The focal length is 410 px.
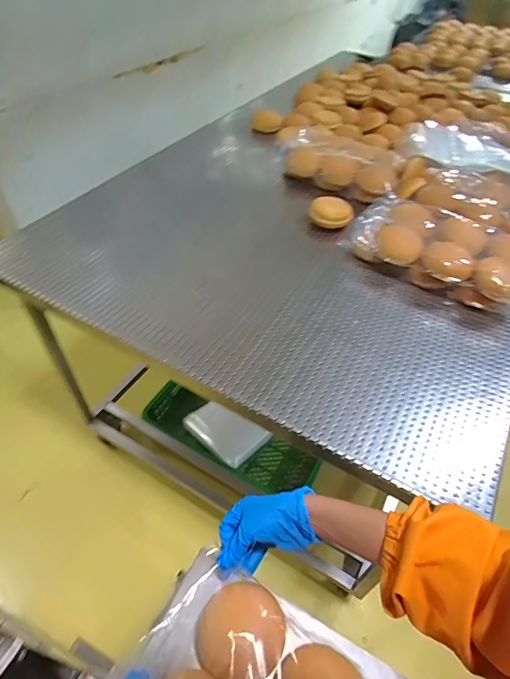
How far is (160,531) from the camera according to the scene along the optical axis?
1.30m

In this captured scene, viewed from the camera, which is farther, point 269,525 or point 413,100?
point 413,100

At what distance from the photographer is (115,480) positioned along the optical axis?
140.1 cm

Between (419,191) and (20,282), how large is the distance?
0.90m

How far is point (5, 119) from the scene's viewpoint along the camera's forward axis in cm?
149.0

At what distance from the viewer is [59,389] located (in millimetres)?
1489

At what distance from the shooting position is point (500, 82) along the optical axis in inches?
59.72

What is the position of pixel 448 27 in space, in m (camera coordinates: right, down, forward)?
(0.799, -1.287, 1.710)

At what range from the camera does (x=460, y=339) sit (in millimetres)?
759

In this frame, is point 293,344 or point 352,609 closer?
point 293,344

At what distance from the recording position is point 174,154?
1.50m

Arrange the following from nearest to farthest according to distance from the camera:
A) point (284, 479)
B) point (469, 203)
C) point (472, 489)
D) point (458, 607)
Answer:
point (458, 607)
point (472, 489)
point (469, 203)
point (284, 479)

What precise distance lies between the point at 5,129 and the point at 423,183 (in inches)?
56.79

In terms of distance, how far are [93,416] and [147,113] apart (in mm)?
1598

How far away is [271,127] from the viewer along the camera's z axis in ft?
4.19

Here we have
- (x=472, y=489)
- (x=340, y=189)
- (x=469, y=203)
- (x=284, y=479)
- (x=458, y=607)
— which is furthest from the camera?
(x=284, y=479)

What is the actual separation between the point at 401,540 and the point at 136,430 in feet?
3.66

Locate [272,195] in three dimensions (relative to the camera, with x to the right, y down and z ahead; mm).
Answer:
(60, -502, 1447)

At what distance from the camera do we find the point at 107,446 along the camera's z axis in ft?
4.67

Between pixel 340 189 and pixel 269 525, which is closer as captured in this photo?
pixel 269 525

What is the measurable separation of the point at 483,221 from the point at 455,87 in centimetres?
93.3

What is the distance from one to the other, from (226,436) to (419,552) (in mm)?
1136

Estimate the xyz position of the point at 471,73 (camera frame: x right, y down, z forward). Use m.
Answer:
(0.836, -1.029, 1.599)
